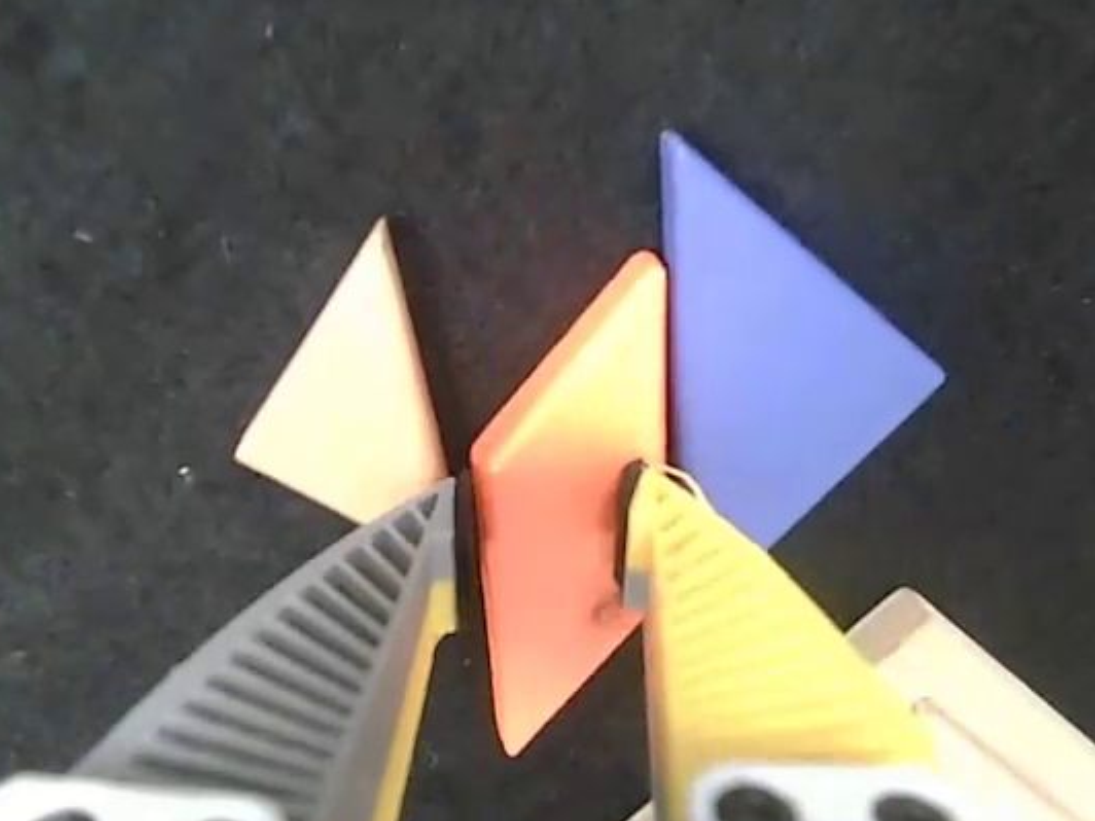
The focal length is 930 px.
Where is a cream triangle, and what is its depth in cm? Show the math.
Position in the image: (350, 400)
Endpoints: (303, 336), (437, 421)
Span in pixels = sqrt((437 - 303)**2 + (421 - 336)**2) = 159 px
True span ~ 2.0 cm
Distance from the camera = focal length * true span / span in pixels = 930 * 2.0 / 159 = 11.7 cm
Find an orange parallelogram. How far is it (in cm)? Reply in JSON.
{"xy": [569, 443], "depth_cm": 11.4}
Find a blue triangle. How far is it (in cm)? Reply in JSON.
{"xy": [774, 369], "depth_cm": 11.3}
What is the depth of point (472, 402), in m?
0.122
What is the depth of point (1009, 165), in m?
0.113
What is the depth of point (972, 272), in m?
0.118
